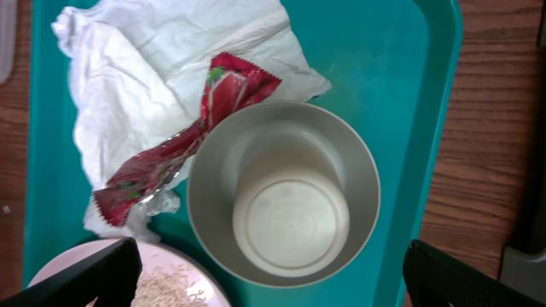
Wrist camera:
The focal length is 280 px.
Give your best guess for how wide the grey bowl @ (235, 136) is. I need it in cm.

12.0 cm

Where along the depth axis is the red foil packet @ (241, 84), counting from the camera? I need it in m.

0.196 m

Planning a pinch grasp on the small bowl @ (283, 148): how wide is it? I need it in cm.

12.0 cm

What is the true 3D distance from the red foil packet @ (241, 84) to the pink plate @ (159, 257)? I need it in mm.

154 mm

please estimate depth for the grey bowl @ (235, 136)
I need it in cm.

18.8 cm

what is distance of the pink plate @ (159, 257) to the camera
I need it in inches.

8.9 in

